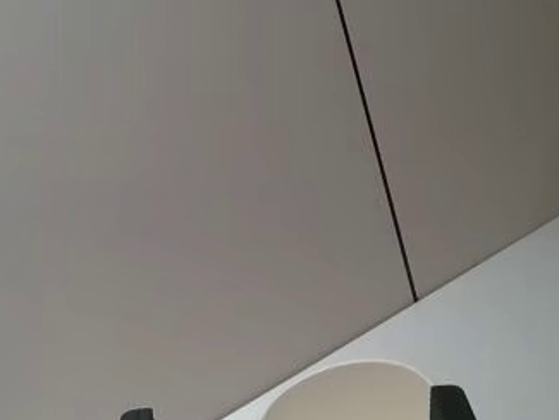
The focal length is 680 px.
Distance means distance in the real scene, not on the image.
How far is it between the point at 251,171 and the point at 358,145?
10.3 centimetres

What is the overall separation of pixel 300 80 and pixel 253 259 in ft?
0.48

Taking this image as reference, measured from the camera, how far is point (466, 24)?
0.61 metres

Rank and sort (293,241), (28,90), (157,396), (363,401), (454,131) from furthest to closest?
(454,131) > (293,241) > (157,396) > (28,90) > (363,401)

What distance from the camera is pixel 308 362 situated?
0.58 m

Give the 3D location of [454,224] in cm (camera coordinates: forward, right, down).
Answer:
(64.2, 16.5, 1.4)

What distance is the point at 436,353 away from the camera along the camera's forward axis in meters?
0.54

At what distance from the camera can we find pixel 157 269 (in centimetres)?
49.8

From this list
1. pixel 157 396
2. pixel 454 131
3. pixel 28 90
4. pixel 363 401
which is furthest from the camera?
pixel 454 131

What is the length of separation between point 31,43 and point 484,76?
402 millimetres

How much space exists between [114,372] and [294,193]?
0.640ft

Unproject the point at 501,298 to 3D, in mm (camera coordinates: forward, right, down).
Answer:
(587, 190, 76)

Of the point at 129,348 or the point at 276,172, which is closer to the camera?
the point at 129,348

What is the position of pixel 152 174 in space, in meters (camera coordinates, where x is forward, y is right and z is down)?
(0.485, -0.091, -0.025)

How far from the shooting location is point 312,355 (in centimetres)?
57.8

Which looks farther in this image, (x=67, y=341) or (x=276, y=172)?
(x=276, y=172)

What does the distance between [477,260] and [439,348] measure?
149 mm

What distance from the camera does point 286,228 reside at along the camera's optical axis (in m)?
0.55

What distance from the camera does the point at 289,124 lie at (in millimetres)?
538

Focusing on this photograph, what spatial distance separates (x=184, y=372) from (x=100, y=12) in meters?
0.27

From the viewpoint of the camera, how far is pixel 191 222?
1.663 ft

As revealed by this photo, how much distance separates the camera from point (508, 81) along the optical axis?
0.64 m

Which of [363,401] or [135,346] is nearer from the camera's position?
[363,401]
